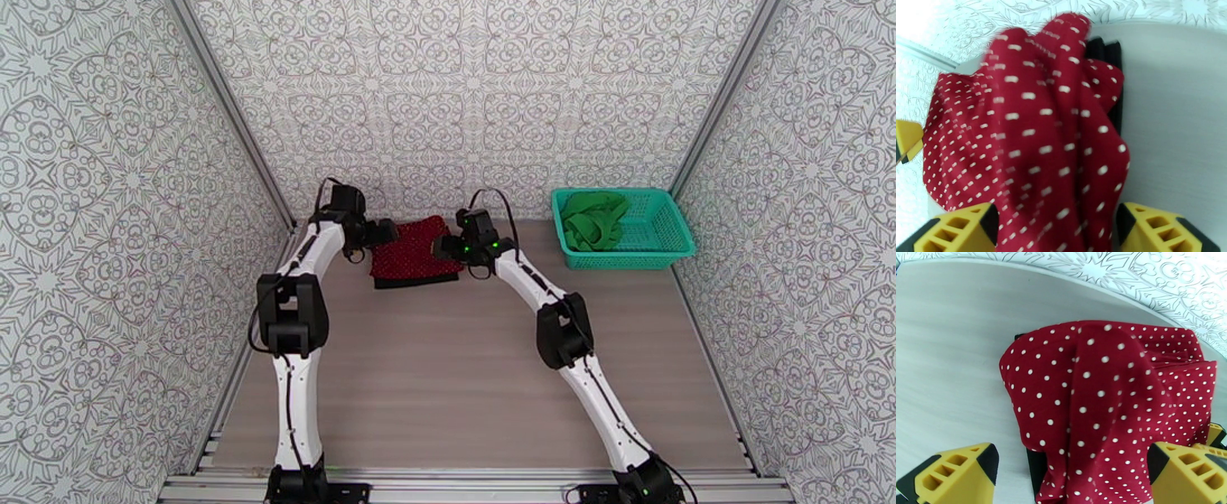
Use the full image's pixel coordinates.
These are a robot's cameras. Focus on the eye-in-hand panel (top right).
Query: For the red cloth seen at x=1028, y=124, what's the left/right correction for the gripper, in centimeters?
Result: 1.5 cm left
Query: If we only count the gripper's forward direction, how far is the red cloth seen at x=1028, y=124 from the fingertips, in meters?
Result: 0.005 m
